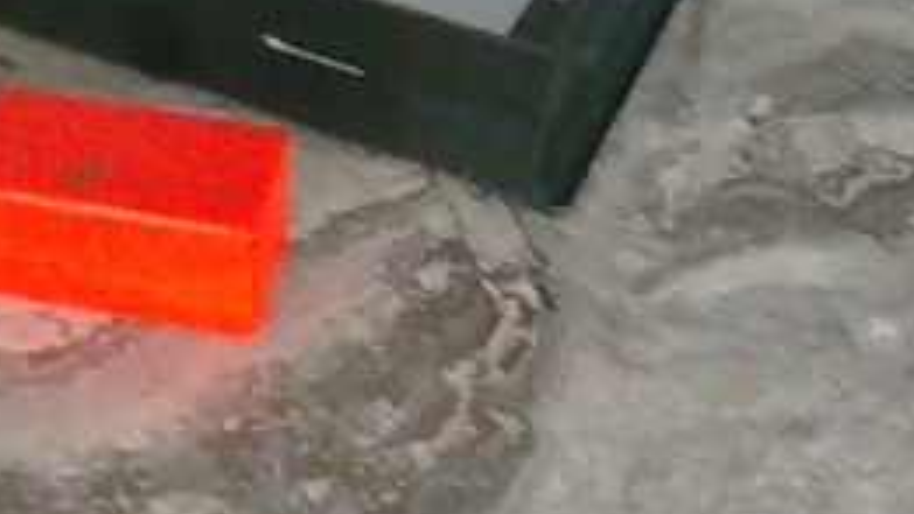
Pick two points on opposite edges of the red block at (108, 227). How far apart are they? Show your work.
Physical size ≈ 3.9 cm
Edge pixels: (96, 307), (128, 104)
Apparent size = √((128 - 96)² + (307 - 104)²) = 206 px
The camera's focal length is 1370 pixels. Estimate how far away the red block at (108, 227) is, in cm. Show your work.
Depth = focal length · physical size / apparent size = 1370 · 3.9 / 206 = 25.9 cm
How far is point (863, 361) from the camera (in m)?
0.258
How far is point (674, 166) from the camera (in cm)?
29.9
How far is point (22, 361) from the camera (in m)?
0.255
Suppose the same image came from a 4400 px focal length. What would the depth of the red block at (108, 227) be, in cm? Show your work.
Depth = focal length · physical size / apparent size = 4400 · 3.9 / 206 = 83.3 cm
